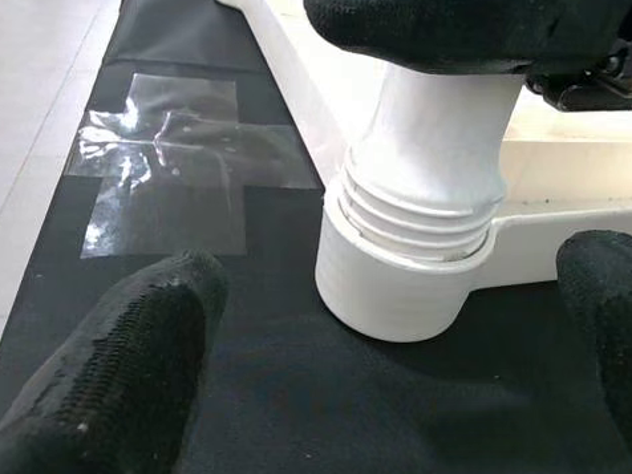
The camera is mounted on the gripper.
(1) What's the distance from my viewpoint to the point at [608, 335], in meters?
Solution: 0.078 m
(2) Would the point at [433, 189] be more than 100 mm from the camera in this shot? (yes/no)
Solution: yes
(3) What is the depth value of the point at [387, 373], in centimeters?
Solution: 16.3 cm
